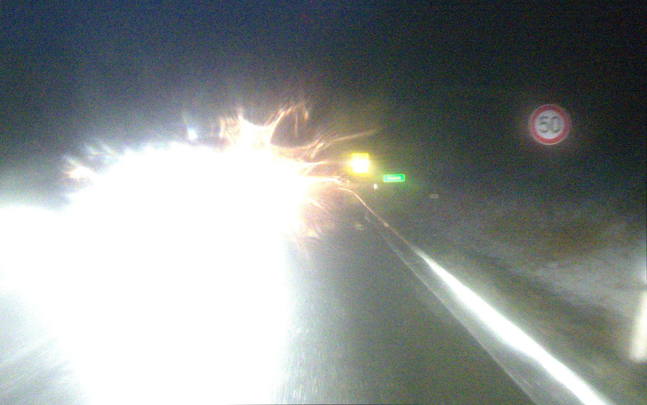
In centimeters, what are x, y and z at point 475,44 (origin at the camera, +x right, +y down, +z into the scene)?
(228, -226, 1704)

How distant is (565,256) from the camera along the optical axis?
9163 mm

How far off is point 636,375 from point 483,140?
28.5ft

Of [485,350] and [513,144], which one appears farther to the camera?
[513,144]

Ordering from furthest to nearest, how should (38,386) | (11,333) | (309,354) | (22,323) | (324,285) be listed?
(324,285)
(22,323)
(11,333)
(309,354)
(38,386)

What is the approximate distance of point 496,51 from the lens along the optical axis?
1720cm

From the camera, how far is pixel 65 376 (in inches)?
348

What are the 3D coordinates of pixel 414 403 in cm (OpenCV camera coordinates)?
(63, 138, 783)

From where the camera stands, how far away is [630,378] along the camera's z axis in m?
7.98

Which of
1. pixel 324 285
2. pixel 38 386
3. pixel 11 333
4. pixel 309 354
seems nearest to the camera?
pixel 38 386

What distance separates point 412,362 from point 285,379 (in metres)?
1.32

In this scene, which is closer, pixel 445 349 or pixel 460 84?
pixel 445 349

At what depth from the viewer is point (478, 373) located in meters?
9.06

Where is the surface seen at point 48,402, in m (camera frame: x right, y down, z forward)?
(-1.84, 1.36, 7.78)

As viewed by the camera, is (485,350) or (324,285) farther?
(324,285)

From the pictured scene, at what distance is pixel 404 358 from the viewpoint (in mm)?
9909

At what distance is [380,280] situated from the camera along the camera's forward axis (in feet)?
55.8

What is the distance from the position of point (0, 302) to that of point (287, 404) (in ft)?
23.4

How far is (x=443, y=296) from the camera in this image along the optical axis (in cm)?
1503

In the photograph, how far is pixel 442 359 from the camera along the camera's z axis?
9932 millimetres

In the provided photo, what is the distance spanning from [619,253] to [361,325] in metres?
3.58

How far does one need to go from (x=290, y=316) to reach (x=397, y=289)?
344 centimetres

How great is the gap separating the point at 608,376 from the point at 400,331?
3.45 metres
